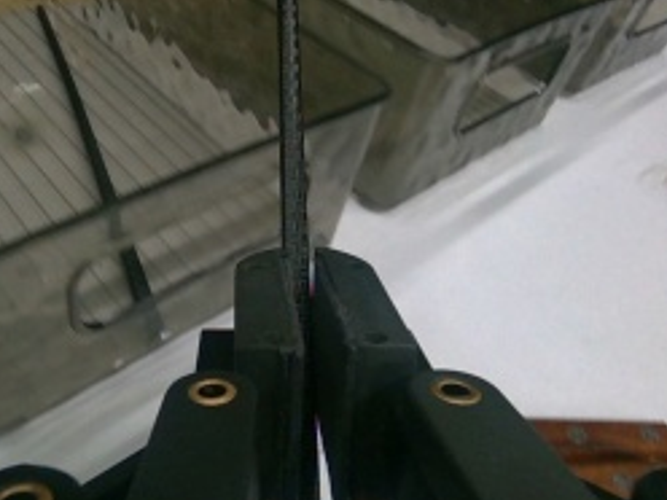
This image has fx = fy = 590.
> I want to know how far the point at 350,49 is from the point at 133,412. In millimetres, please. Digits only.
160
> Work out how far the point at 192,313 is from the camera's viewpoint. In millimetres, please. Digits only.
194
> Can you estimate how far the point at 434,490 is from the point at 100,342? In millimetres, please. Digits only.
128
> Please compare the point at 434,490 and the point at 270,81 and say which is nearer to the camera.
point at 434,490
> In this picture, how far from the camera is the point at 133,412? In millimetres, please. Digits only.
176
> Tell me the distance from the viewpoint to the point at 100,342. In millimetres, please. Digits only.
164
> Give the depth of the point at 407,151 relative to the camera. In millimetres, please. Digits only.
249
